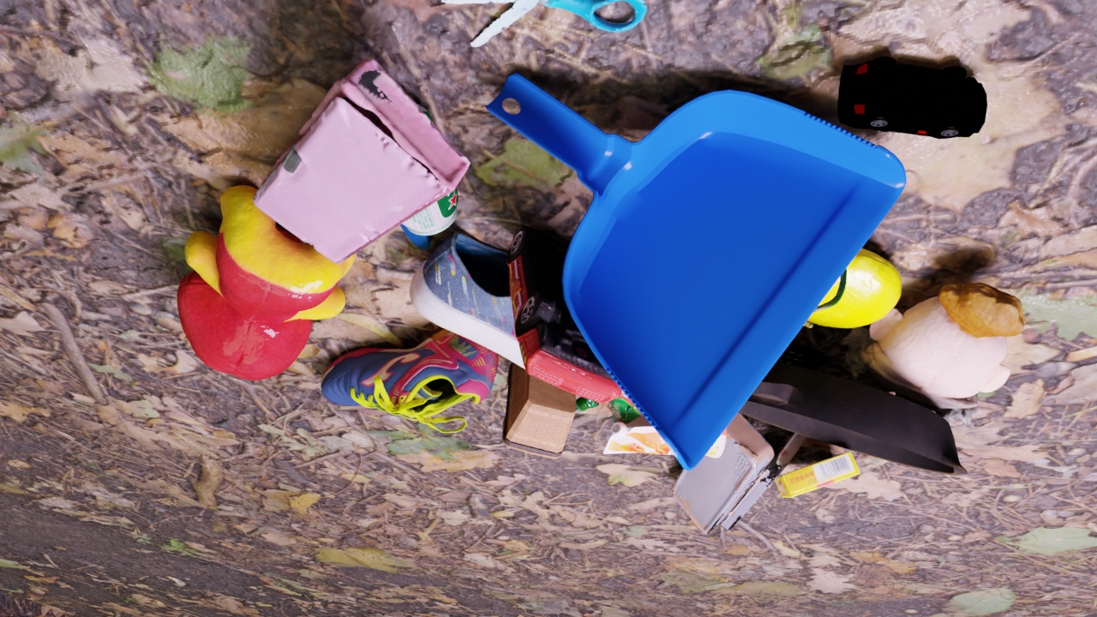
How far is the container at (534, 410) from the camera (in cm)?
79.6
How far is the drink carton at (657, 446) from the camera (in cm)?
83.6
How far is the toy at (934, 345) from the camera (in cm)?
67.2
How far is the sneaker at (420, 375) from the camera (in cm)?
83.3
